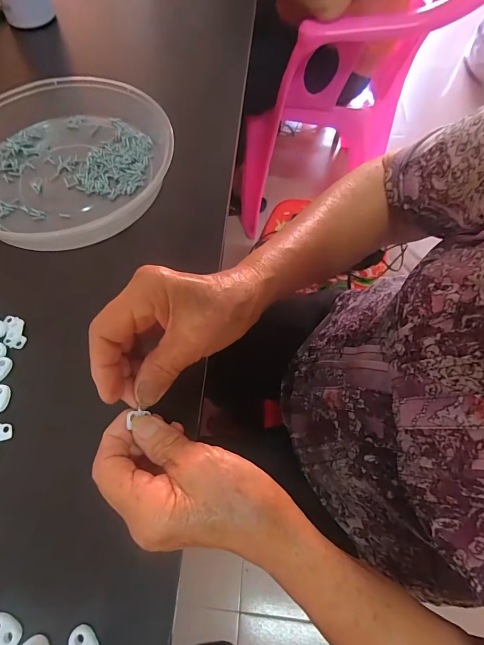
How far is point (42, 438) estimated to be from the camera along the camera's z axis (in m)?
0.259

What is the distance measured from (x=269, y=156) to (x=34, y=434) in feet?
3.769

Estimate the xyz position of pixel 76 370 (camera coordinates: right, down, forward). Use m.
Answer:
(-0.150, 0.045, 0.301)

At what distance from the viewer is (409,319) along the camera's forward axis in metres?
0.269

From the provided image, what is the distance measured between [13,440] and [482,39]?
2.443 m

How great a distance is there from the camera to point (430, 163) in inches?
10.94

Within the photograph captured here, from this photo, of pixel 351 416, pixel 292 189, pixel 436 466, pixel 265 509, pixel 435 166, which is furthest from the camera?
pixel 292 189

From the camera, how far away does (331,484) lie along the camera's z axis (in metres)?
0.345

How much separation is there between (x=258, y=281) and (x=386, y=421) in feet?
0.524

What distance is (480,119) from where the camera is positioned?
252 millimetres

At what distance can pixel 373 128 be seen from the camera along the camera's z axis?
1.226 meters

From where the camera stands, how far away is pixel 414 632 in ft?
0.664

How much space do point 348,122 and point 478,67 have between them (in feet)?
4.077

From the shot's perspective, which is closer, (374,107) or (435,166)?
(435,166)

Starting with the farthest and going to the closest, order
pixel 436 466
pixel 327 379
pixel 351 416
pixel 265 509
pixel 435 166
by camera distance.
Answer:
pixel 327 379 > pixel 351 416 > pixel 435 166 > pixel 436 466 > pixel 265 509

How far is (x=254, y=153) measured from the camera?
1185mm

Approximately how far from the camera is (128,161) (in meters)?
0.405

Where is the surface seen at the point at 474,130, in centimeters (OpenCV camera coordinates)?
(14.6, -11.9, 25.1)

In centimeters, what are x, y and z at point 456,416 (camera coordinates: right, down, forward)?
(13.4, 6.2, 22.8)

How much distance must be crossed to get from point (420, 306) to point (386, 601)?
19.0 centimetres

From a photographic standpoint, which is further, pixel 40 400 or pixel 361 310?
pixel 361 310

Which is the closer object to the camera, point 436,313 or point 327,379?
point 436,313

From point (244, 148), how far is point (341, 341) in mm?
973
